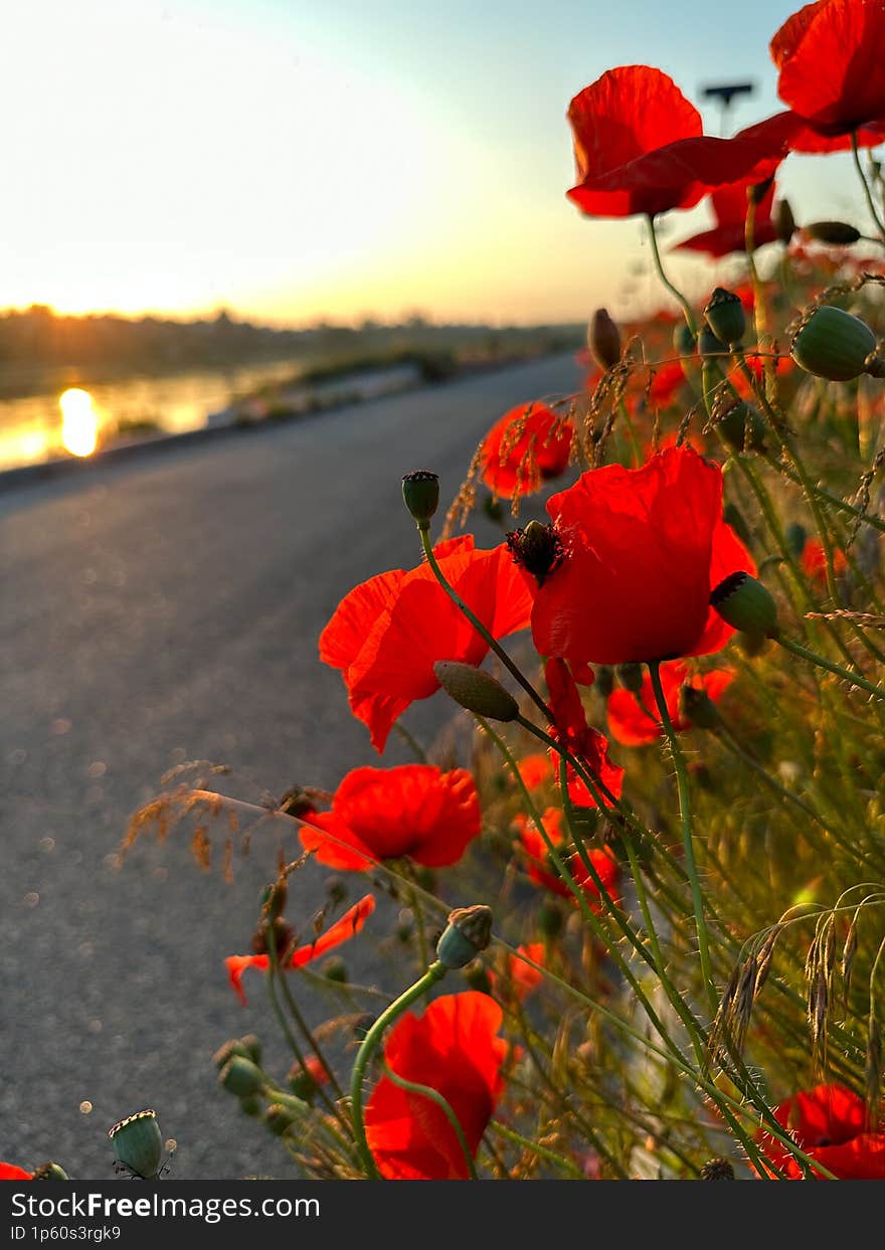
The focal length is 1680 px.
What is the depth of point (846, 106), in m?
0.48
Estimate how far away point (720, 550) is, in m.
0.41
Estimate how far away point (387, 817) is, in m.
0.50
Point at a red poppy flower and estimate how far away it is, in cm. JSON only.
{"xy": [639, 564], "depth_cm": 39.0}
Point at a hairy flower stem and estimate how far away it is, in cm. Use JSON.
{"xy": [686, 835], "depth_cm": 37.2}
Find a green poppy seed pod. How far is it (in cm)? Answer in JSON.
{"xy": [477, 690], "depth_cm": 38.9}
